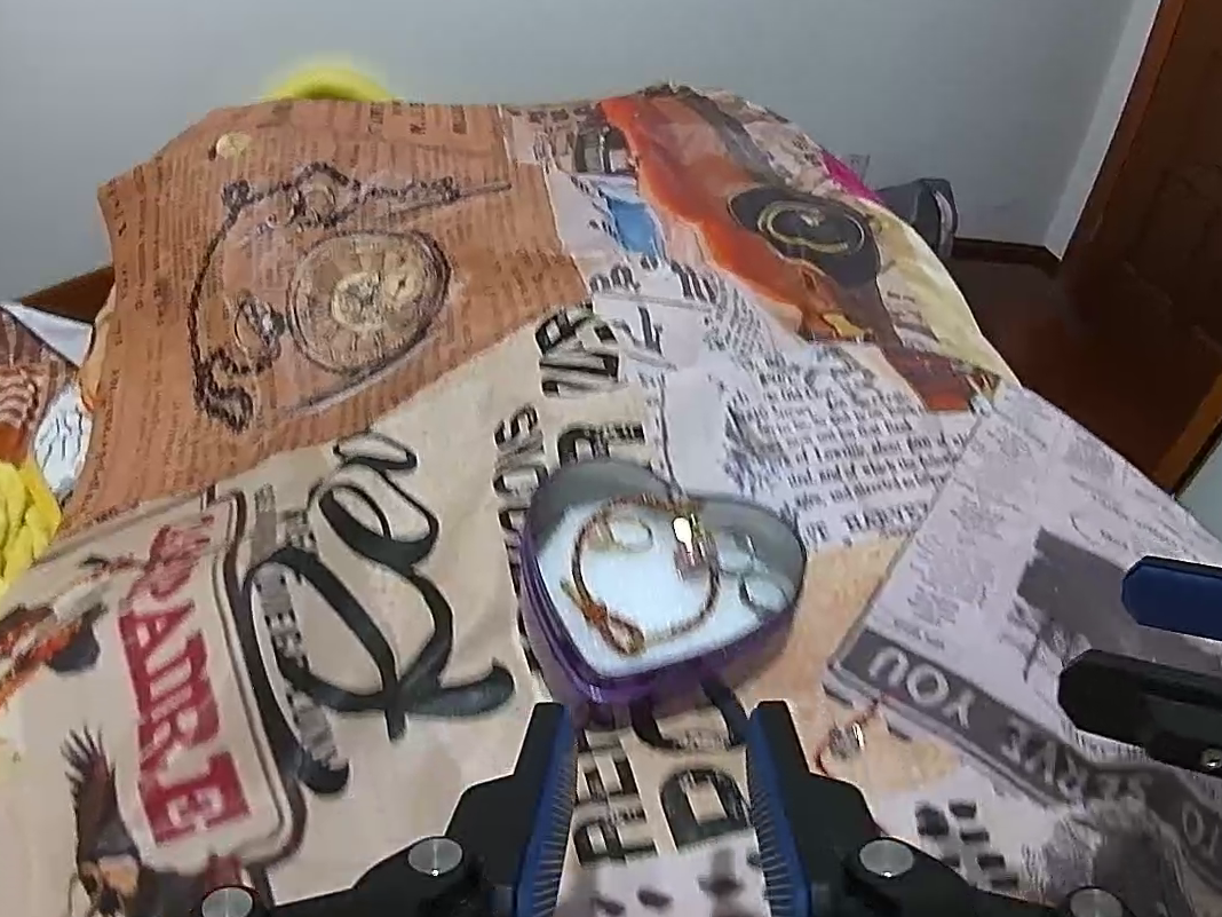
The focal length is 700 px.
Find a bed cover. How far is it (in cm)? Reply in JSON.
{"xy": [373, 318], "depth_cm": 47.3}
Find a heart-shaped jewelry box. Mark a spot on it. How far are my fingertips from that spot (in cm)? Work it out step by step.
Where the fingertips would meet: at (662, 731), depth ≈ 13.1 cm
Heart-shaped jewelry box: at (652, 587), depth ≈ 24.4 cm
Ahead = object depth - fingertip depth = 24.4 - 13.1 = 11.3 cm
Right of the fingertips ≈ -0.3 cm
Down from the fingertips ≈ -2.1 cm
Total distance = √(ahead² + right² + down²) = √(11.3² + (-0.3)² + (-2.1)²) = 11.5 cm
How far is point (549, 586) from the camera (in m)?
0.236
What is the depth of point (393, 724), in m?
0.223
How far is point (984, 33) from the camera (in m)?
1.286
